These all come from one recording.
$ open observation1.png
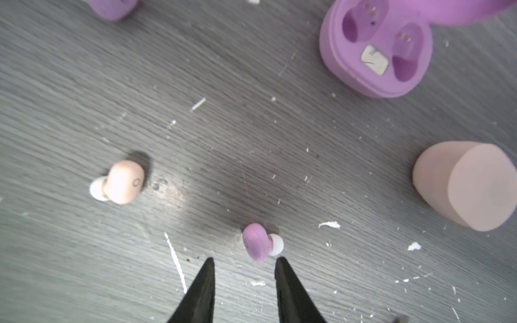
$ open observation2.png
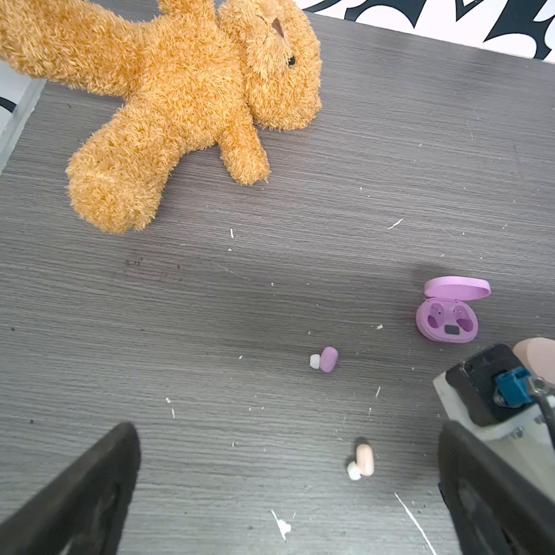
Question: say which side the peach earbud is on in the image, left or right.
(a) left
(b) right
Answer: b

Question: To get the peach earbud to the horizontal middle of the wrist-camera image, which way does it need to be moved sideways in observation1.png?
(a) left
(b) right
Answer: b

